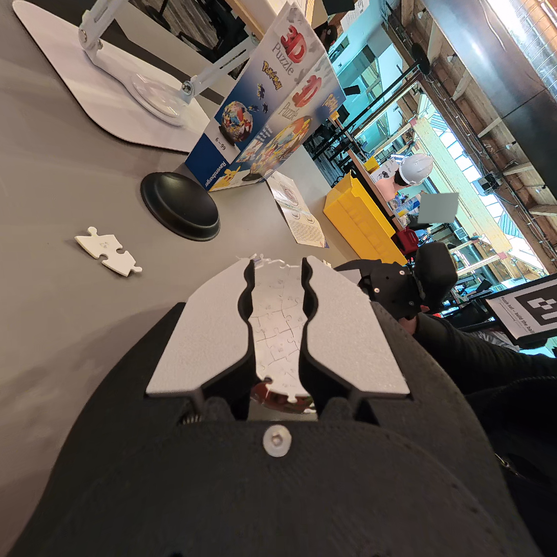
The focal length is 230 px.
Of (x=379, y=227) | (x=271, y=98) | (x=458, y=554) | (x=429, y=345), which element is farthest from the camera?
(x=379, y=227)

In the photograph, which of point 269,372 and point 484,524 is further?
point 269,372

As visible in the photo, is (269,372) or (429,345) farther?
(429,345)

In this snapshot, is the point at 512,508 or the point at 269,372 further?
the point at 269,372

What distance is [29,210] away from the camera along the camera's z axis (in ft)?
0.51

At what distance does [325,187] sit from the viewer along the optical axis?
0.86 m

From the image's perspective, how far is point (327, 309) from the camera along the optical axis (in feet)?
0.29

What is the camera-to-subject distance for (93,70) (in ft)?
0.85

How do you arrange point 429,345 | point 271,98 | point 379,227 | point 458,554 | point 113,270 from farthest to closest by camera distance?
point 379,227 > point 429,345 > point 271,98 > point 113,270 > point 458,554

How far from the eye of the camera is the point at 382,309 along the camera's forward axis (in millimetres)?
89

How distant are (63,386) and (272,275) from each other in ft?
0.50

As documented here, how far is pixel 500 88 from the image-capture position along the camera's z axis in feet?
10.17

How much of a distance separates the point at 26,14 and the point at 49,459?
388mm

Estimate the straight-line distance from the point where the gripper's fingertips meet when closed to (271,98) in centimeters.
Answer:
19.9

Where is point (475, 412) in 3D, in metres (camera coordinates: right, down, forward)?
(0.240, 0.163, 0.285)

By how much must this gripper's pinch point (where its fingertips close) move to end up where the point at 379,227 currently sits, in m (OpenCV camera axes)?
(0.275, -0.131, 0.497)

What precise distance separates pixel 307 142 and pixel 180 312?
16.482ft

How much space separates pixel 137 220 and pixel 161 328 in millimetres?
172

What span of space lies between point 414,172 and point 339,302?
1.94 meters

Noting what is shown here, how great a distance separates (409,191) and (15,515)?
593.6cm

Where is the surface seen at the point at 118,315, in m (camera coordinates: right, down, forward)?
(-0.111, 0.026, 0.162)

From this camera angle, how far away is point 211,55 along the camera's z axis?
2.35 meters

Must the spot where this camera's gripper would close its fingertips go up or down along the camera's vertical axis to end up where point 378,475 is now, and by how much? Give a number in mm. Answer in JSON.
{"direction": "down", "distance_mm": 48}

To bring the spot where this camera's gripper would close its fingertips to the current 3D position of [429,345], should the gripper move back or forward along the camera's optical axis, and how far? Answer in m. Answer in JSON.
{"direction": "forward", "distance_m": 0.196}

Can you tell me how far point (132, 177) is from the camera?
23.0cm

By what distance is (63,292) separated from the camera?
146mm

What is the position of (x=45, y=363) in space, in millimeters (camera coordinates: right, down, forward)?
(-125, 46, 126)
